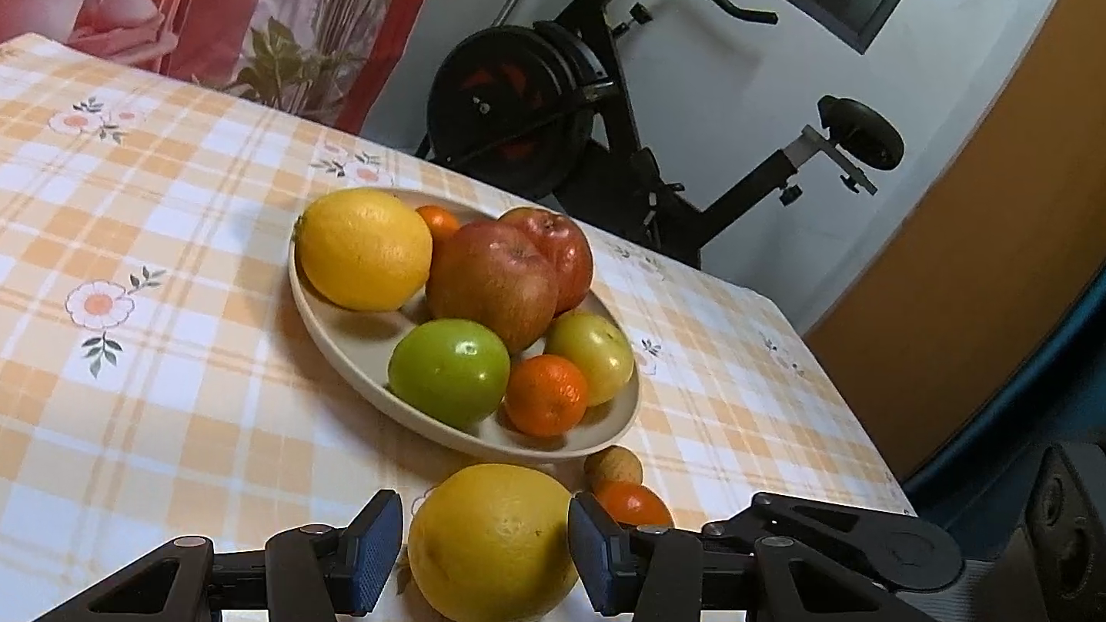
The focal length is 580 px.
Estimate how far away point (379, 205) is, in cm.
25.0
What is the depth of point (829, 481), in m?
0.397
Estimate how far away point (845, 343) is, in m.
0.805
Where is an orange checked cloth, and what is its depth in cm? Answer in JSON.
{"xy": [73, 386], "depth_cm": 17.4}
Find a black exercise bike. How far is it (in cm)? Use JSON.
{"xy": [573, 101], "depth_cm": 120.0}
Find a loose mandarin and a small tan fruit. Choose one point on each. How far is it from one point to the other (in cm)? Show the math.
Loose mandarin: at (639, 506), depth ≈ 22.7 cm
Small tan fruit: at (613, 463), depth ≈ 25.5 cm
Difference in the image plane ≈ 1.4 cm
Depth difference = 25.5 - 22.7 = 2.8 cm
Distance = sqrt(difference in the image plane^2 + depth difference^2) = sqrt(1.4^2 + 2.8^2) = 3.1 cm
